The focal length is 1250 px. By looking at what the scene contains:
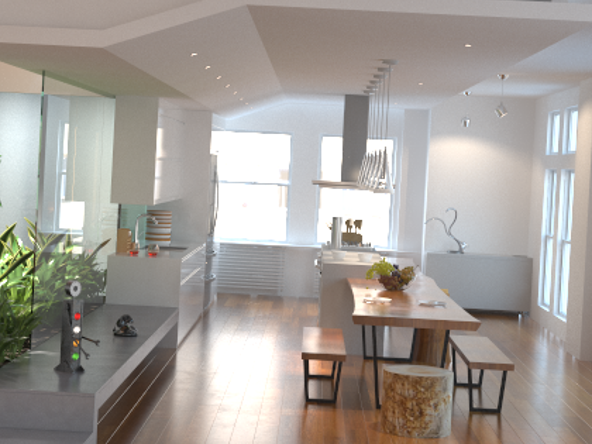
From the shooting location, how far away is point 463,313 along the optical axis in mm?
9076

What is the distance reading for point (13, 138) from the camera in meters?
12.0

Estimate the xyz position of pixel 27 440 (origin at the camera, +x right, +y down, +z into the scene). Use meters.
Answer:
(-1.45, 1.18, 6.76)

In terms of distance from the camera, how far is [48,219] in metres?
8.77

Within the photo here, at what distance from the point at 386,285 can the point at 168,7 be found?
14.8 ft

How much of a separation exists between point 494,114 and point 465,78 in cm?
533

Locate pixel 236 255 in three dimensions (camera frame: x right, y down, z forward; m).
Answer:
(-0.79, 0.44, 16.44)

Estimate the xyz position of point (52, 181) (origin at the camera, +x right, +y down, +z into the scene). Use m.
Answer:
(-1.72, -0.29, 8.84)

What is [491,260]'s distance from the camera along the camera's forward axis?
50.6ft

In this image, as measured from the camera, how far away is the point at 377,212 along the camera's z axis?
649 inches

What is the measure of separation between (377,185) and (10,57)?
302 centimetres

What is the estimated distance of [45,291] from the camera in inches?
347

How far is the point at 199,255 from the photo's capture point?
1313 centimetres

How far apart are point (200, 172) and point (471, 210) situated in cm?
387

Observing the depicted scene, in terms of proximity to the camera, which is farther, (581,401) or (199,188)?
(199,188)

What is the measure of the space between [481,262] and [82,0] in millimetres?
9642

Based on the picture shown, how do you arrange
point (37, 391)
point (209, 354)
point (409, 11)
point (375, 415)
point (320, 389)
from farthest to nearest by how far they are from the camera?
point (209, 354) > point (320, 389) > point (375, 415) > point (37, 391) > point (409, 11)

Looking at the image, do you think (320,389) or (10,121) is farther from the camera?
(10,121)

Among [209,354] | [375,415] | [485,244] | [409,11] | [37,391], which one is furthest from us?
[485,244]

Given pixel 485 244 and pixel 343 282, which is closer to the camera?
pixel 343 282

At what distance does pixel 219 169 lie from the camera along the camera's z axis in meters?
15.2

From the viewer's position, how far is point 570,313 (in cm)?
1250

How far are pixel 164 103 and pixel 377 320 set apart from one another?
156 inches
